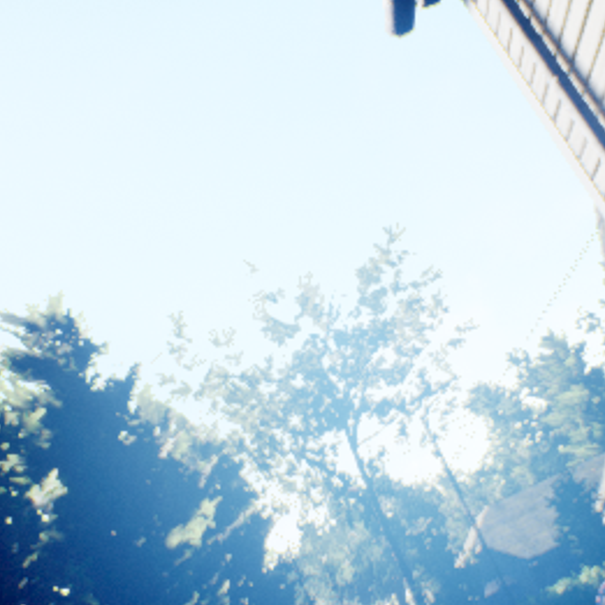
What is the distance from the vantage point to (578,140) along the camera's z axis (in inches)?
189

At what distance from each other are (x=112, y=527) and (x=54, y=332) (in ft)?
13.5

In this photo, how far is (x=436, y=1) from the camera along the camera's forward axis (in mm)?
6159

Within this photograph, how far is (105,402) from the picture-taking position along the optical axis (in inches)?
530

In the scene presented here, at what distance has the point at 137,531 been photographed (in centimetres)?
1339

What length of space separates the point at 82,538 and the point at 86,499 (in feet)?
2.03

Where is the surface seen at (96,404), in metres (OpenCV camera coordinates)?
(-3.65, 1.84, 13.40)

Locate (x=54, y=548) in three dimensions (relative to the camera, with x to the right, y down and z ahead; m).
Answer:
(-3.95, 3.96, 12.03)

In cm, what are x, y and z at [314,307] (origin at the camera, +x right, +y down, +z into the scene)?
(67, 30, 3800)

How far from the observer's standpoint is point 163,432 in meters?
19.2

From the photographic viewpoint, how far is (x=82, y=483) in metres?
12.1

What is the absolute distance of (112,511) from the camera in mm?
12077

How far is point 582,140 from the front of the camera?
4.75 m

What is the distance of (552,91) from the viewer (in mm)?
4884

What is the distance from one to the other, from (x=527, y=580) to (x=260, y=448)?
18751 mm
